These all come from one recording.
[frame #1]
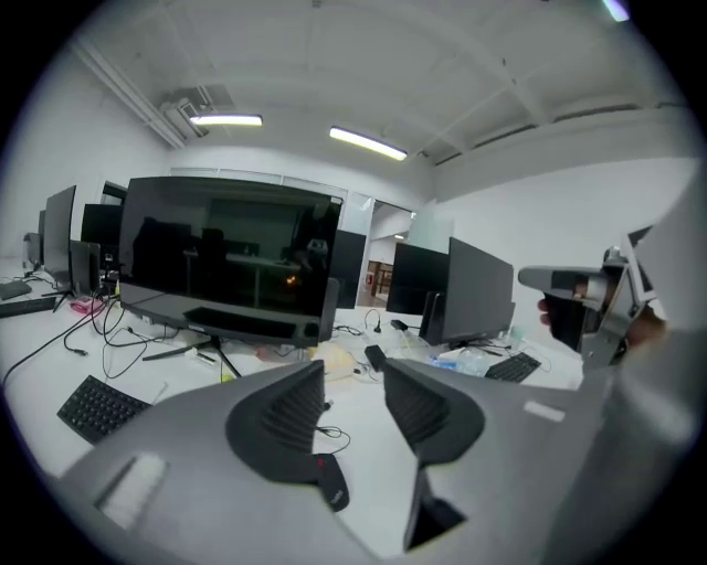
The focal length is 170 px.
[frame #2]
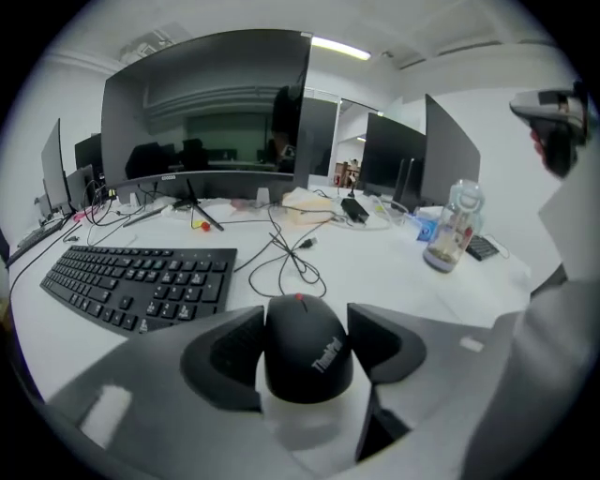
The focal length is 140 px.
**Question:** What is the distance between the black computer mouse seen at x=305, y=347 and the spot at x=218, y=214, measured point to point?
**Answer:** Roughly 0.365 m in a straight line.

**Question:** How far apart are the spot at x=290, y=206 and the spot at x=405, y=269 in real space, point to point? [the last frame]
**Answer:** It's about 0.281 m.

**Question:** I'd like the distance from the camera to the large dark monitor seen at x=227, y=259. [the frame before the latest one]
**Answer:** Around 0.305 m.

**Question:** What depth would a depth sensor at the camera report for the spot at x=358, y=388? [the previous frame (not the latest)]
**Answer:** It's 0.400 m away.

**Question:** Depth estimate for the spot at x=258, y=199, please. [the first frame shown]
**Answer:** The camera is 0.299 m from the spot at x=258, y=199.

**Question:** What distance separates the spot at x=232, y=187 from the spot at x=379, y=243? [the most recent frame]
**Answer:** They're about 0.467 m apart.

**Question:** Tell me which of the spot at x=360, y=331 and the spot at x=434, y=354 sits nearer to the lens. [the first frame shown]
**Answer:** I'd say the spot at x=434, y=354.

